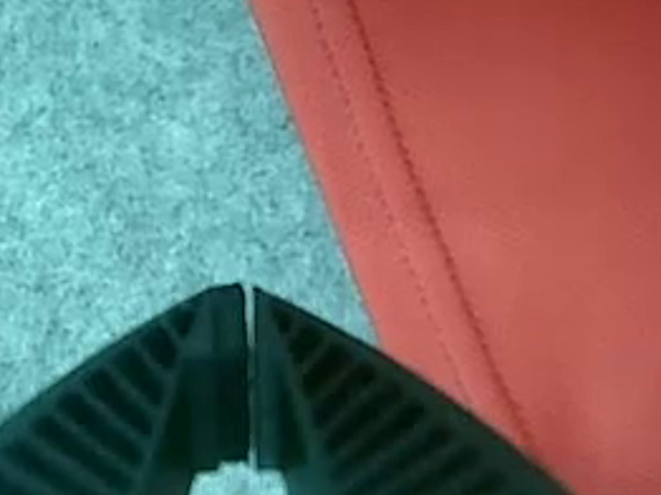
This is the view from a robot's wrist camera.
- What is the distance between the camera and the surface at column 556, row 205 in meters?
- 0.184 m
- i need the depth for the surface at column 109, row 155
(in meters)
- 0.202 m
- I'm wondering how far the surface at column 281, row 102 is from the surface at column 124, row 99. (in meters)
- 0.028 m
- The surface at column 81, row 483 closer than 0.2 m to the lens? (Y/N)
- Y
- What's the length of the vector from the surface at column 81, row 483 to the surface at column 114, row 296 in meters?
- 0.108 m
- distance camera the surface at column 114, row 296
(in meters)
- 0.208 m
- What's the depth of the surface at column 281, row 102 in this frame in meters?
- 0.195 m
